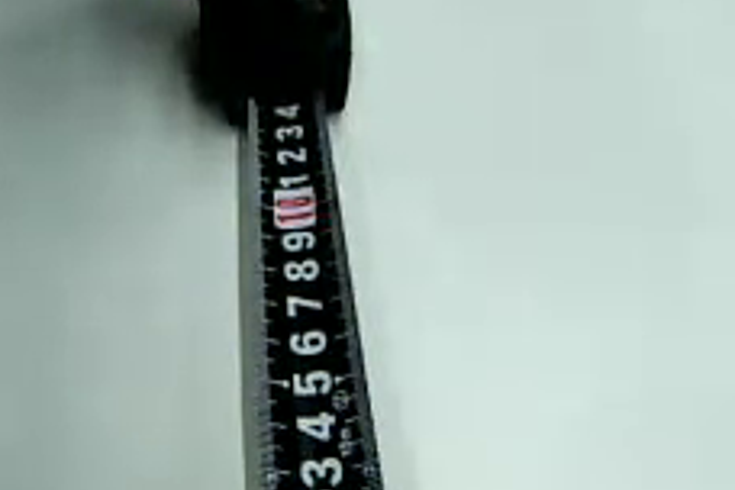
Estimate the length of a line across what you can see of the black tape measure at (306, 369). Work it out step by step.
Actual size ≈ 2.4 cm
Edges: (251, 375), (363, 363)
Size in pixels = √((363 − 251)² + (375 − 363)²) = 113 px
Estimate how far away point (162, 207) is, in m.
0.20
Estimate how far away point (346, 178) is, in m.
0.20
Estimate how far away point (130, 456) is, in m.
0.15
